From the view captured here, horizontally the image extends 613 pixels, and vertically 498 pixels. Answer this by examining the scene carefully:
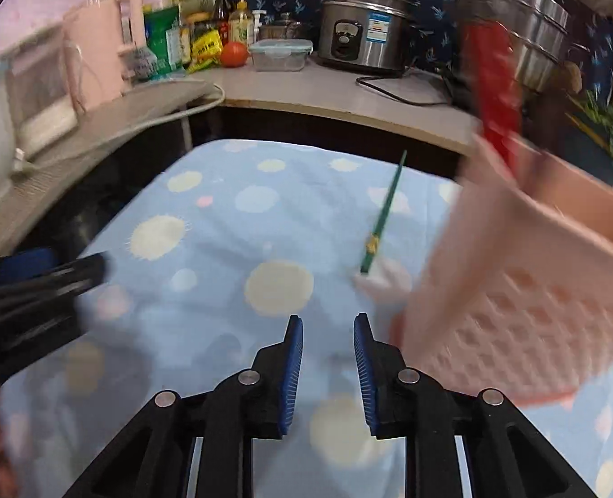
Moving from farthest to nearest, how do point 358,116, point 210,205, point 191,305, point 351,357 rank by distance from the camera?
point 358,116 → point 210,205 → point 191,305 → point 351,357

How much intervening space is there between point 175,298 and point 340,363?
13.5 centimetres

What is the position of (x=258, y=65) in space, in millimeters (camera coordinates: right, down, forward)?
(-121, -431, 548)

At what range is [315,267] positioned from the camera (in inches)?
8.92

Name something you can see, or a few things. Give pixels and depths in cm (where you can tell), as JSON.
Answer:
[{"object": "dotted blue cloth", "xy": [220, 277], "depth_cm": 21.7}, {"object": "tilted pink basket", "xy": [521, 308]}]

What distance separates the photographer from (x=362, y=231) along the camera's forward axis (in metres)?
0.256

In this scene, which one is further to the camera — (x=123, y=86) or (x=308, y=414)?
(x=123, y=86)

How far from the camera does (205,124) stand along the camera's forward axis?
0.559 m

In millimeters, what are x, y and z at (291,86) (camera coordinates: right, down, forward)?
(-35, -314, 472)

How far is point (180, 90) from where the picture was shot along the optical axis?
1.270 feet

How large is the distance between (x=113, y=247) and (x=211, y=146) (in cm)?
21.5

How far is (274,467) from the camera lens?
0.124 m

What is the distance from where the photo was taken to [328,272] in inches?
8.79

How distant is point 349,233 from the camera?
0.255 metres

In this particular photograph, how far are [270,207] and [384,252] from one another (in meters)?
0.121

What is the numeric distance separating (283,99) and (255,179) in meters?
0.192

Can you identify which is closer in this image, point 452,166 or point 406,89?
point 452,166

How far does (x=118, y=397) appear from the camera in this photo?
5.58 inches
